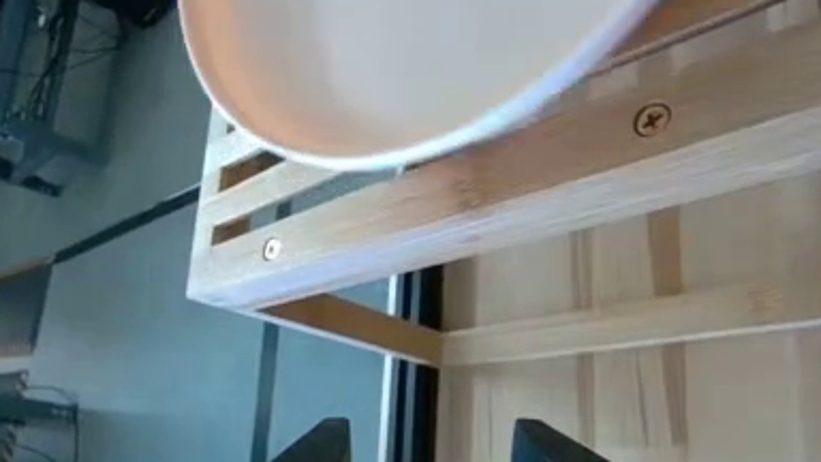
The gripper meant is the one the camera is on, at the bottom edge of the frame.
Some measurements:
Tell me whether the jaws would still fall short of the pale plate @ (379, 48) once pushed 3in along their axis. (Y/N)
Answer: Y
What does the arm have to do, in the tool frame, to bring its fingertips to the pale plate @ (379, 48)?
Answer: left by 0.4in, up by 2.5in, forward by 5.1in
